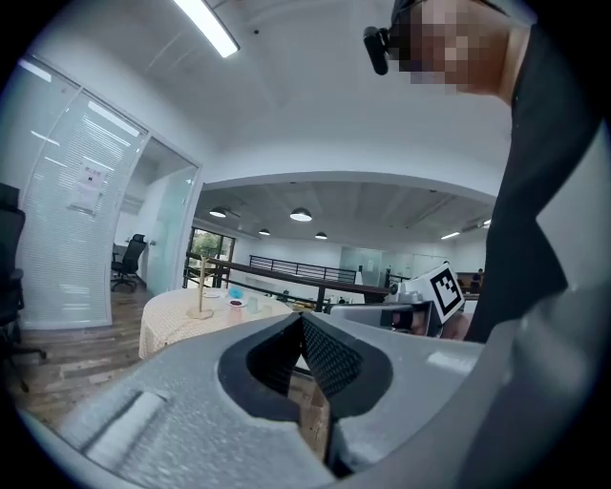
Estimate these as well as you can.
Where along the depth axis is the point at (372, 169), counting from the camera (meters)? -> 1.35m.
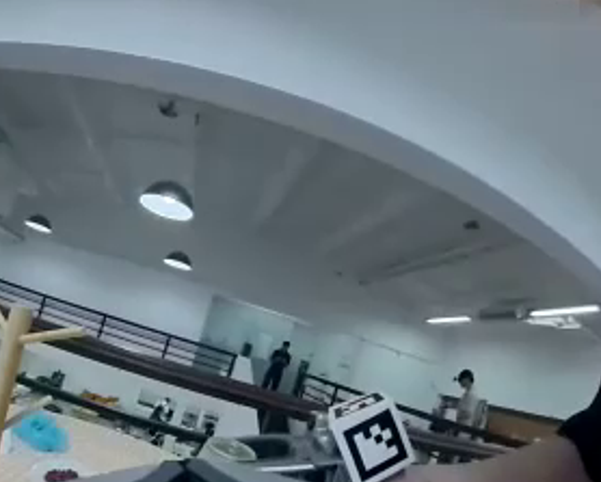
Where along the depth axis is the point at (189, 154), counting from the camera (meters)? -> 4.26m.
